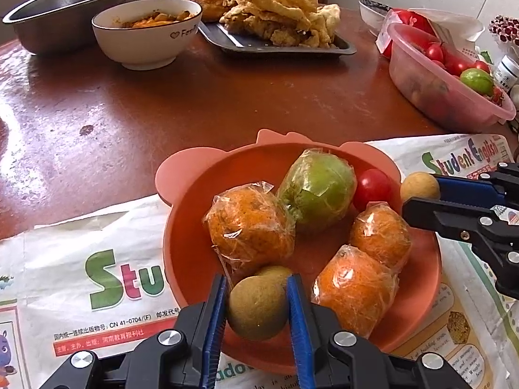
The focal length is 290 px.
Suppose a robot drags the steel bowl at pixel column 52, row 22 a little to the left. Relative to the image, is that toward the centre or away from the centre?
a) away from the centre
b) toward the centre
-> a
Looking at a transparency of this image from the side where it reads correctly, is the cherry tomato at pixel column 375, row 187 to the right or left?
a) right
b) left
-> a
